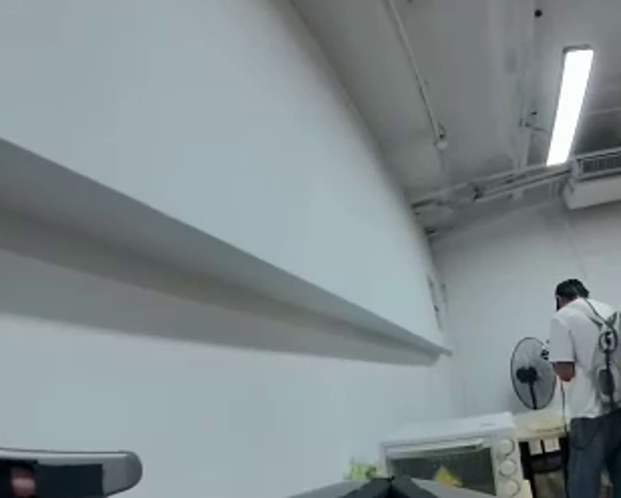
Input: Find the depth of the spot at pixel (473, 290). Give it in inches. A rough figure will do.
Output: Its depth is about 130 in.
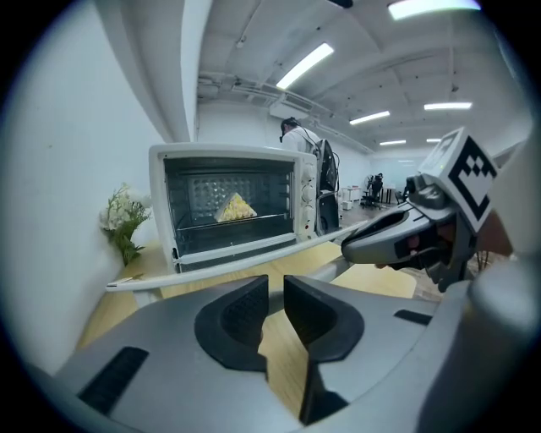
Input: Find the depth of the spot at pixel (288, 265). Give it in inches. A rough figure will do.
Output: Its depth is about 11 in.
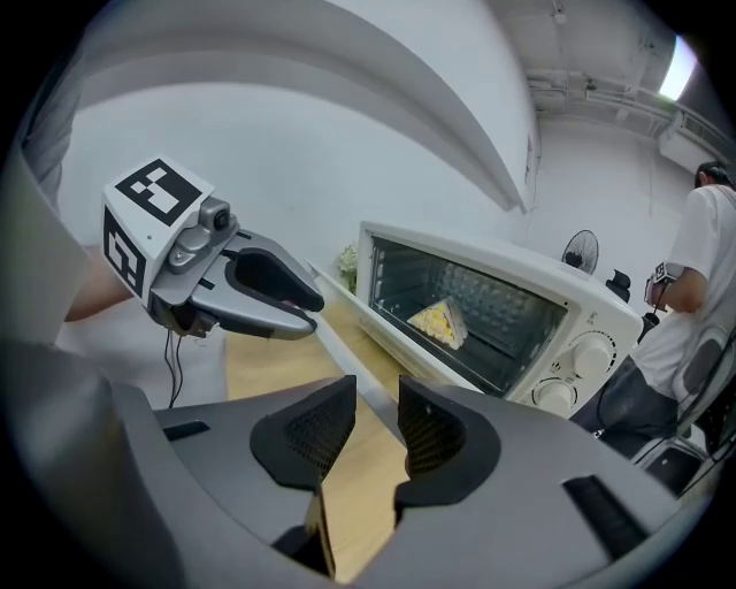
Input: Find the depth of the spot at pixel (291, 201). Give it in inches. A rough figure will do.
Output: Its depth is about 15 in.
